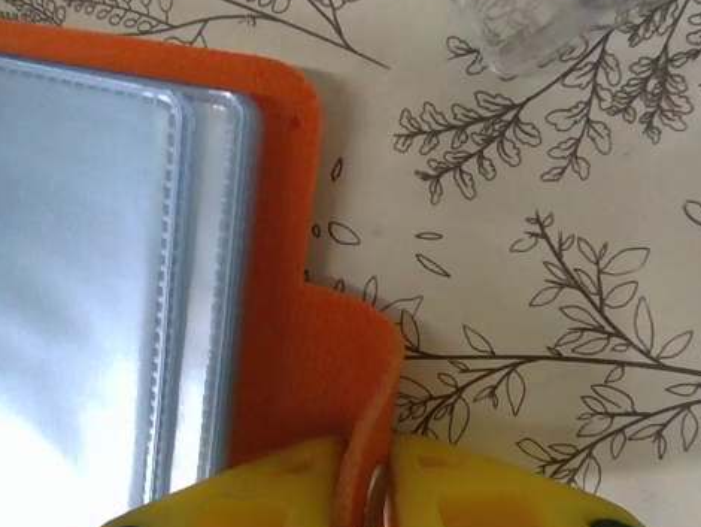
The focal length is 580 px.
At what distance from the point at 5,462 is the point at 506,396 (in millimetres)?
82

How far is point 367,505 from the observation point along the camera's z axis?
0.079 metres

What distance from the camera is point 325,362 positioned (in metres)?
0.085

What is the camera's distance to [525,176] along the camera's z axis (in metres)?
0.082

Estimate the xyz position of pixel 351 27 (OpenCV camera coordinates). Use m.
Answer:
(0.000, -0.034, 0.082)

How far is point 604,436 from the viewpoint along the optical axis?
0.088m

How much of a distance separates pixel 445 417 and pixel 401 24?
5.9 centimetres

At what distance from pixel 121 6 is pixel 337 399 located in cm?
6.7

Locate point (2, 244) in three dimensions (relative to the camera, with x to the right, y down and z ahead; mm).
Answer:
(-51, -3, 85)

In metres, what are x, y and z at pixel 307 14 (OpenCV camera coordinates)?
(-0.006, -0.036, 0.082)

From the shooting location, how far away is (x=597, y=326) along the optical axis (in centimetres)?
8.5

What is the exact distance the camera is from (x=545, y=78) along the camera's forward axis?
3.10 inches

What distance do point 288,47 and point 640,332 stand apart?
66 millimetres

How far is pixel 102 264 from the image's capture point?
82 mm

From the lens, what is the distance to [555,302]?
85 mm

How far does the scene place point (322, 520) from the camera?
2.63 inches

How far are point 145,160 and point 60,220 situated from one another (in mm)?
16

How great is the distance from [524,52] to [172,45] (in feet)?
0.161
